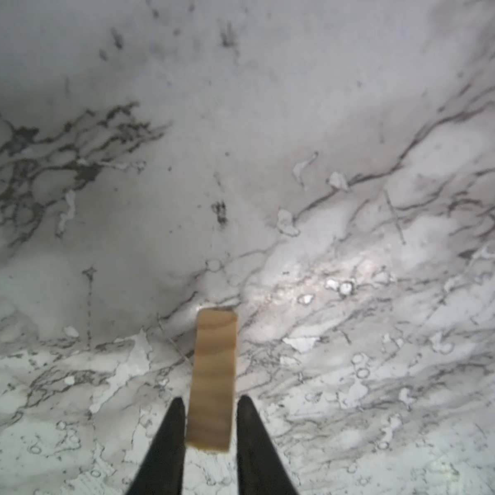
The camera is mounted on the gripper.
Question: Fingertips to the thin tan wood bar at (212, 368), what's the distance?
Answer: 1.6 centimetres

